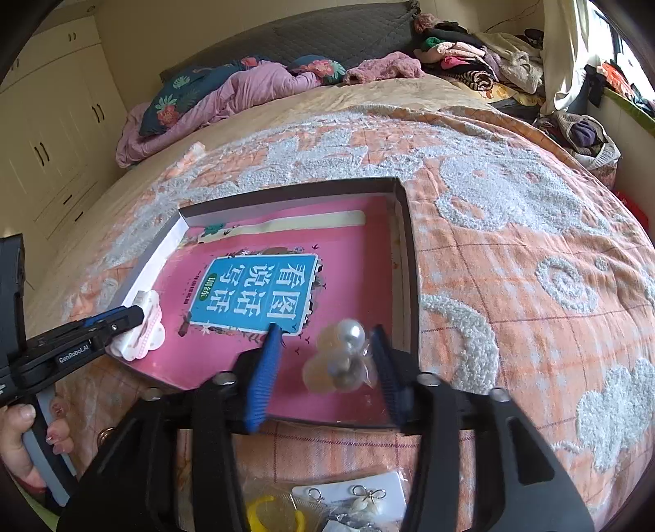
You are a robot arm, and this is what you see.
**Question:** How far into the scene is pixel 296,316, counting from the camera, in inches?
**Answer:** about 7.6 in

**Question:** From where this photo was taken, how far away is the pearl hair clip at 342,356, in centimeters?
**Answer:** about 10.6 cm

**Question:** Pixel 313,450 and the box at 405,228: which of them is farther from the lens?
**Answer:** the box at 405,228

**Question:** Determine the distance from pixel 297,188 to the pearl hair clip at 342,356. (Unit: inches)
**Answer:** about 8.4 in

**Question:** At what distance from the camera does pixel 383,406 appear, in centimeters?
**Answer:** about 13.4 cm

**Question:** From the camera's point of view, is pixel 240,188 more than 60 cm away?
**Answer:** no

